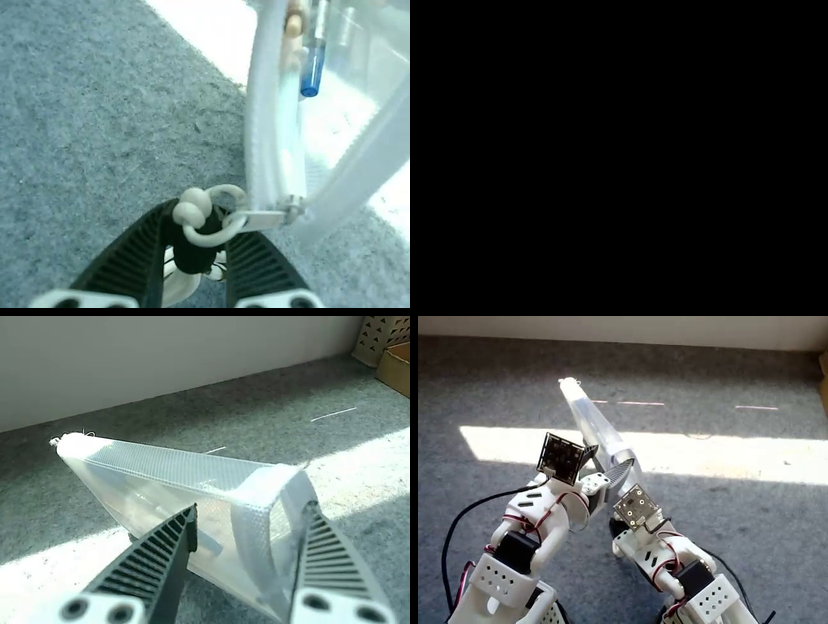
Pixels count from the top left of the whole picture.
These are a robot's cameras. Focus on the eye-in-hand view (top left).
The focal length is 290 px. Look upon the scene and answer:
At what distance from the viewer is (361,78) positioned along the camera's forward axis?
0.241 m

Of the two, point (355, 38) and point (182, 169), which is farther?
point (355, 38)

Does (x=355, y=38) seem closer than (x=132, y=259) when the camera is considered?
No

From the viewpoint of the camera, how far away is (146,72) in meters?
0.220

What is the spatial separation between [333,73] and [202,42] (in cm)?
11.1

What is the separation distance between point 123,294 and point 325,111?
196 mm

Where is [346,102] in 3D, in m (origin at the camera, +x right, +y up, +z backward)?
(0.105, 0.041, -0.230)

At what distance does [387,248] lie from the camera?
0.619ft

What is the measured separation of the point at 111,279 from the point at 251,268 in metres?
0.041

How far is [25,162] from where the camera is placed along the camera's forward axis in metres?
0.184

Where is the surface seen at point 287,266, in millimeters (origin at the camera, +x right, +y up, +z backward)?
(22, -34, -88)

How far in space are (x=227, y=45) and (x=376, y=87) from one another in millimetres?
128

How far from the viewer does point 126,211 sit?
0.587 feet

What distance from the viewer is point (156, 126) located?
8.02 inches

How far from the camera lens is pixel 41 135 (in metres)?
0.192

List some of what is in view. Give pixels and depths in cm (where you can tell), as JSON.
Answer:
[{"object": "slider", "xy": [263, 220], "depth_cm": 11.2}, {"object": "blue-capped pen", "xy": [312, 64]}]

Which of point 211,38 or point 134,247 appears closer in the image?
point 134,247

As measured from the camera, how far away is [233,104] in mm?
218
